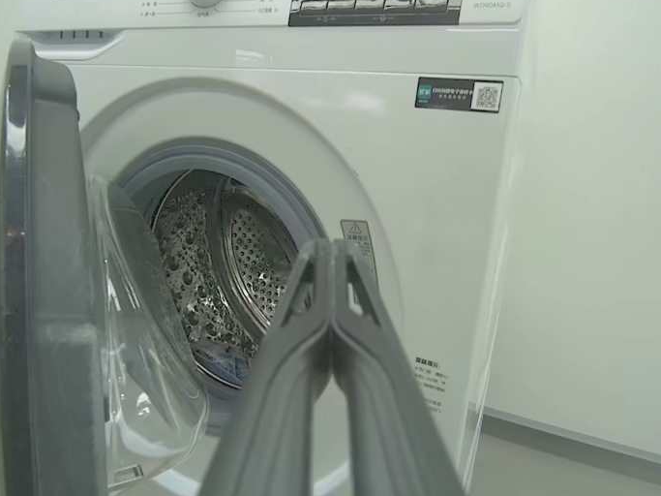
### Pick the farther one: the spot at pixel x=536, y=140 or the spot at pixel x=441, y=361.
The spot at pixel x=536, y=140.

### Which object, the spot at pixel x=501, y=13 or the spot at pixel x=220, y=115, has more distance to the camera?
The spot at pixel x=220, y=115.

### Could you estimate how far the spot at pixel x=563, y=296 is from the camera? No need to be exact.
~1.00 metres.

